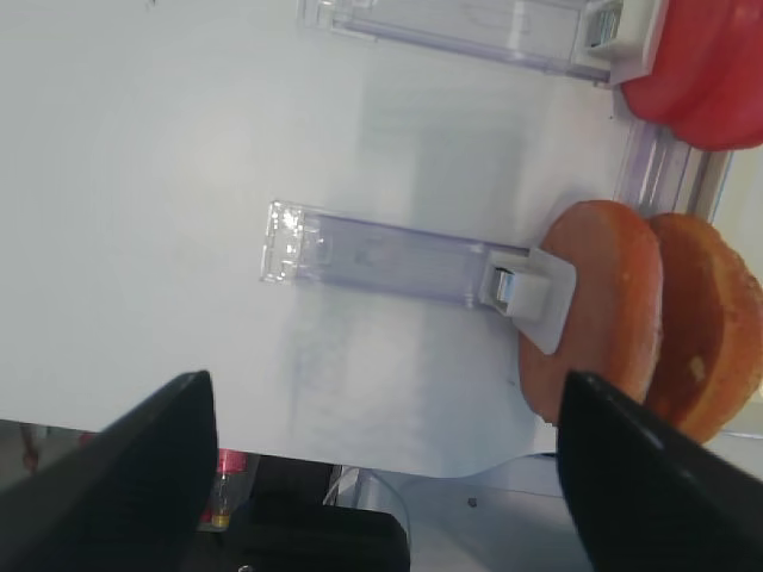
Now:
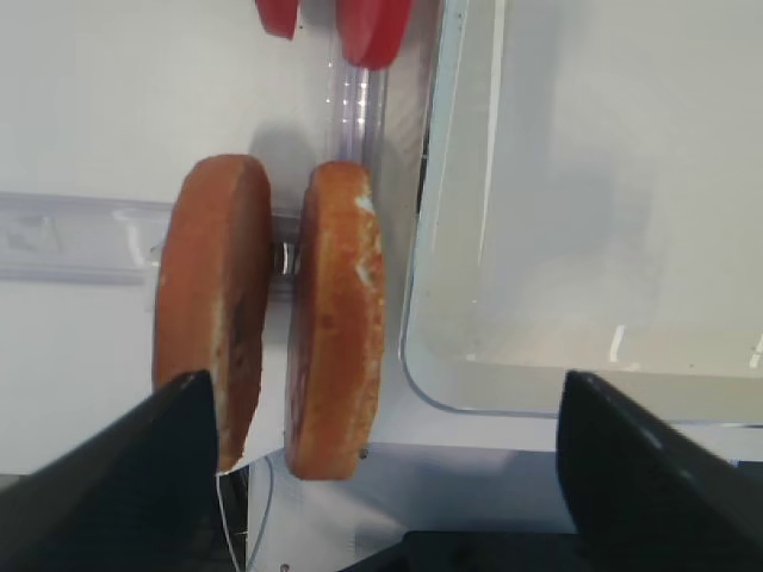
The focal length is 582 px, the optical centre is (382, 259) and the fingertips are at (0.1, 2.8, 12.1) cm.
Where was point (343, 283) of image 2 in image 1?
[739, 290]
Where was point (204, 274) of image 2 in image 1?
[652, 274]
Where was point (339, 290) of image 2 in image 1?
[737, 295]
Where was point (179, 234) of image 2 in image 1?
[626, 244]
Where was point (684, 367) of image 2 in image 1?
out of view
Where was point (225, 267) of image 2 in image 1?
[663, 270]
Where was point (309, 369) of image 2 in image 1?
[714, 351]
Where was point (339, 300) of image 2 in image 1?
[739, 302]
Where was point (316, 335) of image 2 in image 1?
[726, 326]
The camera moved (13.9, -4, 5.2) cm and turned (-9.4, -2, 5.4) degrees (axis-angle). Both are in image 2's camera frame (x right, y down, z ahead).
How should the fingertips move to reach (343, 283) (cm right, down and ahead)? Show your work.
Same point in image 1: (739, 290)
Lens distortion: small
Without the rotation = (739, 290) rotated by (9.4, 2, -5.4) degrees = (768, 158)
Shift in x = 768 - 343 = 425 px
Pixels from centre = 768 - 382 = 386 px
Depth = (focal length * move right - pixels from centre * move ahead) / shift = (582 * 13.9 - 386 * 5.2) / 425 = (8089.8 - 2007.2) / 425 = 6082.6 / 425 = 14.3 cm
Right of the camera = (x - centre x) * depth / focal length = (343 - 382) * 14.3 / 582 = -1.0 cm
Down from the camera = (y - centre y) * depth / focal length = (283 - 259) * 14.3 / 582 = 0.6 cm
From the fingertips = (right, down, depth) - fingertips = (-1.0, 0.6, 14.3) - (0.1, 2.8, 12.1) = (-1.1, -2.2, 2.2) cm
If I closed now, would that point be between the fingertips? no
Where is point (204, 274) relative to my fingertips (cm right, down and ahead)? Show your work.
Same point in image 1: (652, 274)
Lens distortion: small
Without the rotation = (652, 274) rotated by (9.4, 2, -5.4) degrees = (676, 150)
Shift in x = 676 - 204 = 472 px
Pixels from centre = 676 - 382 = 294 px
Depth = (focal length * move right - pixels from centre * move ahead) / shift = (582 * 13.9 - 294 * 5.2) / 472 = (8089.8 - 1528.8) / 472 = 6561 / 472 = 13.9 cm
Right of the camera = (x - centre x) * depth / focal length = (204 - 382) * 13.9 / 582 = -4.3 cm
Down from the camera = (y - centre y) * depth / focal length = (274 - 259) * 13.9 / 582 = 0.4 cm
From the fingertips = (right, down, depth) - fingertips = (-4.3, 0.4, 13.9) - (0.1, 2.8, 12.1) = (-4.4, -2.4, 1.8) cm
If I closed now, would that point be between the fingertips? no
